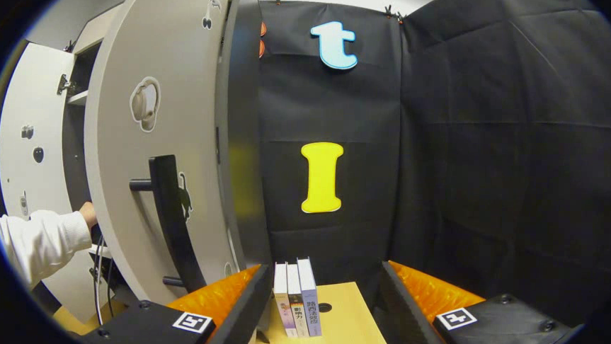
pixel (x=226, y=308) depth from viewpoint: 87mm
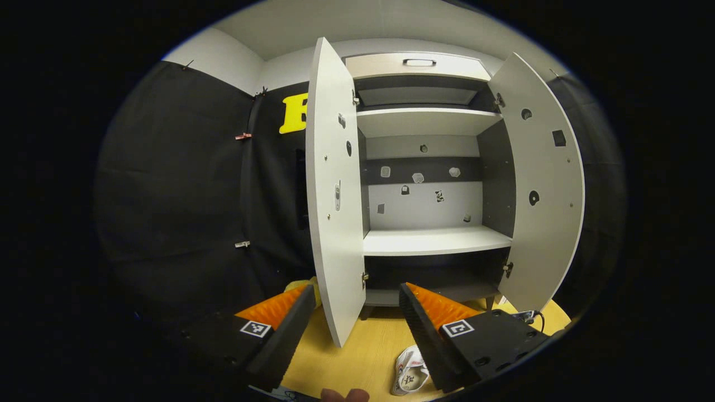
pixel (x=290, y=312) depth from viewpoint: 97mm
